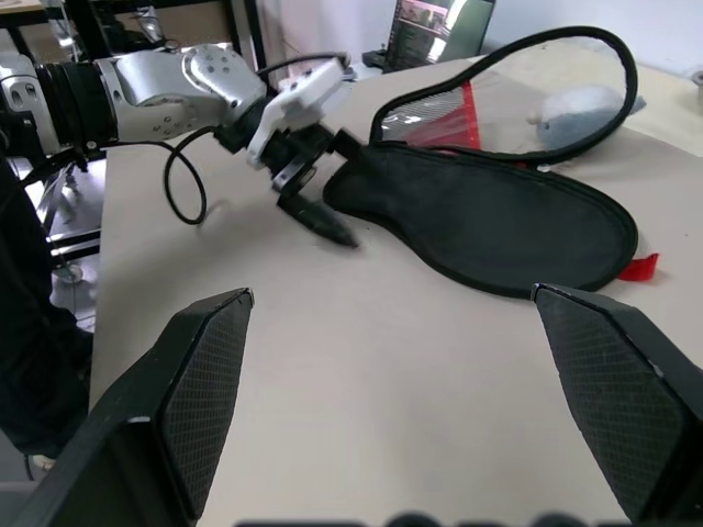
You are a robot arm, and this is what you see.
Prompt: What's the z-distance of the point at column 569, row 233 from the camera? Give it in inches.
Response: 13.8

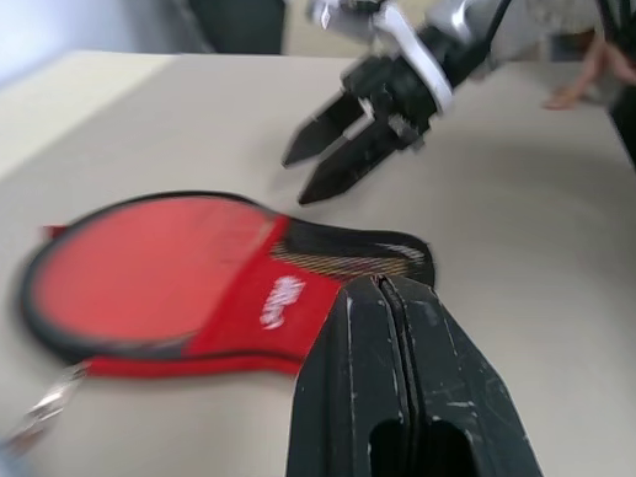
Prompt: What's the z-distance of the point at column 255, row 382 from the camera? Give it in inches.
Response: 10.5

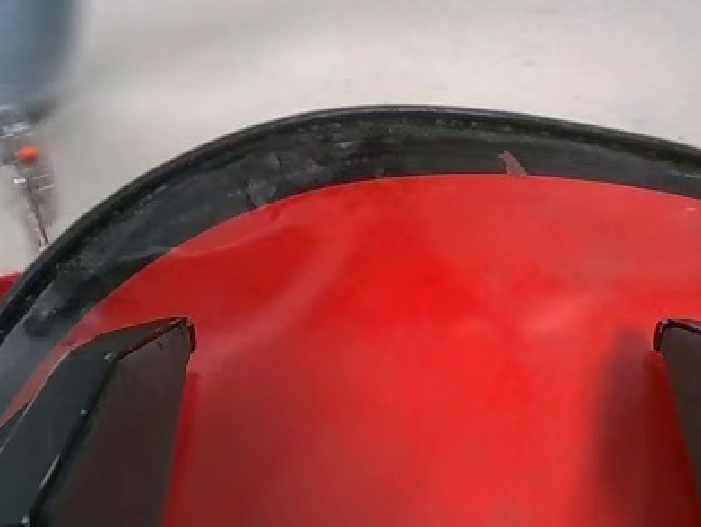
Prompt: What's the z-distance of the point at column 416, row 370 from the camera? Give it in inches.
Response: 4.3

